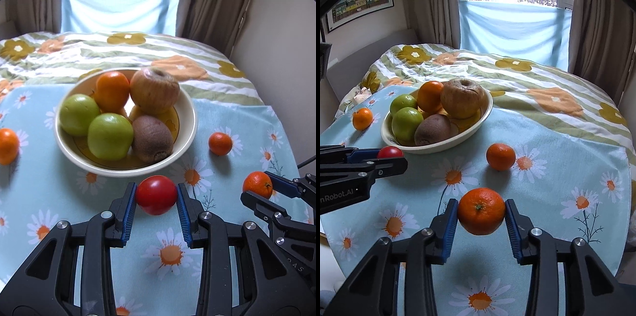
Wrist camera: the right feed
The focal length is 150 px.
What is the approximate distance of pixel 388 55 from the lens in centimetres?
87.7

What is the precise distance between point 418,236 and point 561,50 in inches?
61.08

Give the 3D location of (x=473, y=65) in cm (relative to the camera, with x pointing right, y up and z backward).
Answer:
(-3.0, 62.1, -86.4)

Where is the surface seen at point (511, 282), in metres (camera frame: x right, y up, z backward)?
(0.034, -0.126, -0.110)

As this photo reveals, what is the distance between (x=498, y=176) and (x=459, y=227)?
0.08 metres

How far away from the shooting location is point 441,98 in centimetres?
22.2

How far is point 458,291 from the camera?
10.7 cm

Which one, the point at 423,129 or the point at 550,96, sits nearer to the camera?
the point at 423,129

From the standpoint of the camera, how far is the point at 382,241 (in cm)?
5.9

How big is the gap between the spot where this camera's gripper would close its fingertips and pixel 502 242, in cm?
5.2

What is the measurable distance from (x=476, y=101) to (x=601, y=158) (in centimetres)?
23.1

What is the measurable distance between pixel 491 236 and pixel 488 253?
21mm

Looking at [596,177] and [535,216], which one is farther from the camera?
[596,177]

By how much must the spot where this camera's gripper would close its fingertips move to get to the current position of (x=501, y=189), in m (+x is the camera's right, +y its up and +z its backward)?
(0.026, 0.006, -0.050)

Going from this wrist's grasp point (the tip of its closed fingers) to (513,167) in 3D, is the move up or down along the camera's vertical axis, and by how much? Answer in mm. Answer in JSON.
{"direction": "up", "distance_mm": 31}

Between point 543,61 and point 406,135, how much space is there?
4.753 feet

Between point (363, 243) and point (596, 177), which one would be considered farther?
point (596, 177)

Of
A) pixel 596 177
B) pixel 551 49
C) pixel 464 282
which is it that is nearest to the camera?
pixel 464 282

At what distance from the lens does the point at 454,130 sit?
9.19 inches

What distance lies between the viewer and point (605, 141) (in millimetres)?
415

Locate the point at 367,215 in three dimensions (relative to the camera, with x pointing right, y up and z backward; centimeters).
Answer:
(-16.1, -7.9, -15.9)

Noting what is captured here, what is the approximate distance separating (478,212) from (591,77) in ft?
4.60

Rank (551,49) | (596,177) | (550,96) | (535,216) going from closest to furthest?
1. (535,216)
2. (596,177)
3. (550,96)
4. (551,49)

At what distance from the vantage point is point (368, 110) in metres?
0.27

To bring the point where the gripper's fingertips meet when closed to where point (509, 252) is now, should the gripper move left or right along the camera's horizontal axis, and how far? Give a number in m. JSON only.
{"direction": "right", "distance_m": 0.029}

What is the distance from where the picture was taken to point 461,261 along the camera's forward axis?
0.420 feet

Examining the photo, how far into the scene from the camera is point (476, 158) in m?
0.21
